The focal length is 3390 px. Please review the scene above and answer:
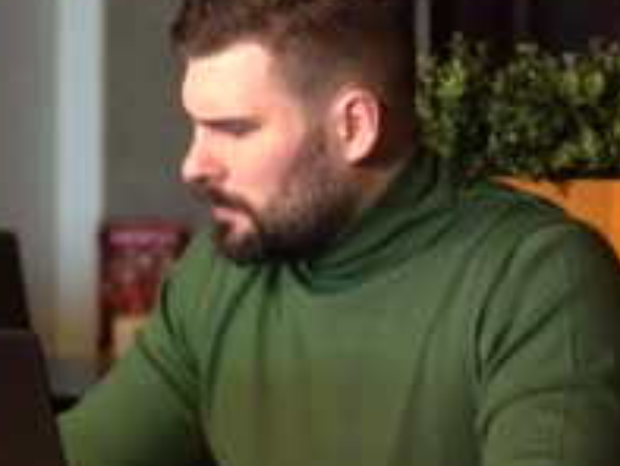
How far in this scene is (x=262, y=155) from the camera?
124 inches

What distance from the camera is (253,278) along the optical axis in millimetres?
3236

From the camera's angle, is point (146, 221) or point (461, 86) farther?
point (146, 221)

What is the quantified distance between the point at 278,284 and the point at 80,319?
302 centimetres

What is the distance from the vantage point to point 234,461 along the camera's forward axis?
3219 mm

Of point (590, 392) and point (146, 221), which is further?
point (146, 221)

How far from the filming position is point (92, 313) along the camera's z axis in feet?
20.3

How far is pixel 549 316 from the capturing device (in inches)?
117

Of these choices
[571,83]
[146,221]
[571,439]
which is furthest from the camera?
[146,221]

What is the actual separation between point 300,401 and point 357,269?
134mm

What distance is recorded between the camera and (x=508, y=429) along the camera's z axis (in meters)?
2.90

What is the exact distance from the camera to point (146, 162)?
6.23 meters

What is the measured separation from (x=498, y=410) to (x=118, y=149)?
3.32 m

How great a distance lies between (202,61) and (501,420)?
1.57ft

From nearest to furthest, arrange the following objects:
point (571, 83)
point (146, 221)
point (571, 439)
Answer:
point (571, 439), point (571, 83), point (146, 221)

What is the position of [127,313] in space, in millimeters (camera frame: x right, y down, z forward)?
(-328, 144, 6085)

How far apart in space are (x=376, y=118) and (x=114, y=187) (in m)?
3.05

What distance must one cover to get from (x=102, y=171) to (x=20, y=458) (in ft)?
12.3

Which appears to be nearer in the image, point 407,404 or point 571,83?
point 407,404

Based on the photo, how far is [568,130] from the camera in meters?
3.81

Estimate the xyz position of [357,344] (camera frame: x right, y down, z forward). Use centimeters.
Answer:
(4, 10, 311)

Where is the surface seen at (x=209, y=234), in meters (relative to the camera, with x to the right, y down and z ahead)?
(-0.10, 0.00, 3.30)

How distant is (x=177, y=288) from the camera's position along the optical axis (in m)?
3.32
